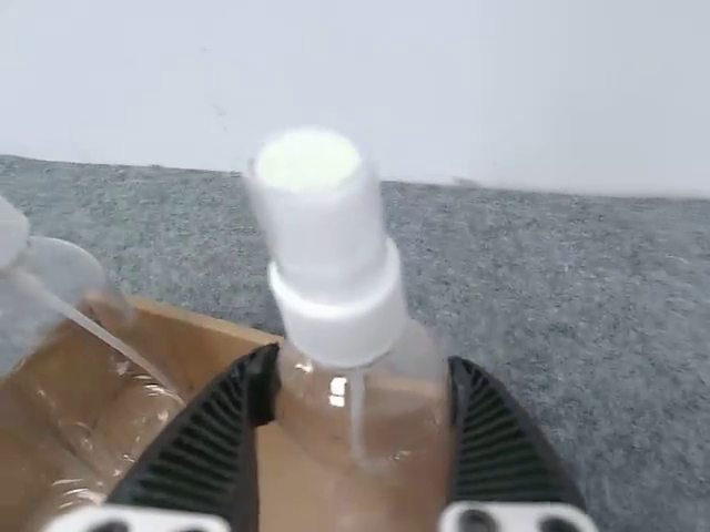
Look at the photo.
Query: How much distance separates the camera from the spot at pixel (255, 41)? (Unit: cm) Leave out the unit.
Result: 26.5
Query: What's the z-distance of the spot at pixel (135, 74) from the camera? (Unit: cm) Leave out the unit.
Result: 30.0
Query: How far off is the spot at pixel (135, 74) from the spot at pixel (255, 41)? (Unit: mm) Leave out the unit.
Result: 87
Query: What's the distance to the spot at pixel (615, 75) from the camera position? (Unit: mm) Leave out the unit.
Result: 245
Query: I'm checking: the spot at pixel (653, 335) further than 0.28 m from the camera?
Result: no
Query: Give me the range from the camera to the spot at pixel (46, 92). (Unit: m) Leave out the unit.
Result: 0.325
